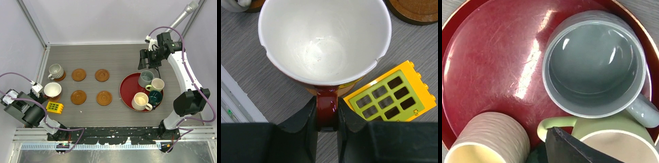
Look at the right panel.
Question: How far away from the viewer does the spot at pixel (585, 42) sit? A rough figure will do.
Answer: The spot at pixel (585, 42) sits about 13 in away.

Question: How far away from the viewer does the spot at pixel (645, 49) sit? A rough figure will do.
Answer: The spot at pixel (645, 49) sits about 13 in away.

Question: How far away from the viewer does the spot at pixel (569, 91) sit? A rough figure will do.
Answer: The spot at pixel (569, 91) sits about 13 in away.

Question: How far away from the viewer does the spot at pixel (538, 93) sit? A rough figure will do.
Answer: The spot at pixel (538, 93) sits about 14 in away.

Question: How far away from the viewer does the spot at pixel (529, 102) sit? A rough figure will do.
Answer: The spot at pixel (529, 102) sits about 14 in away.

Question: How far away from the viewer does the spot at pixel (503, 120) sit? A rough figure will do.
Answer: The spot at pixel (503, 120) sits about 14 in away.

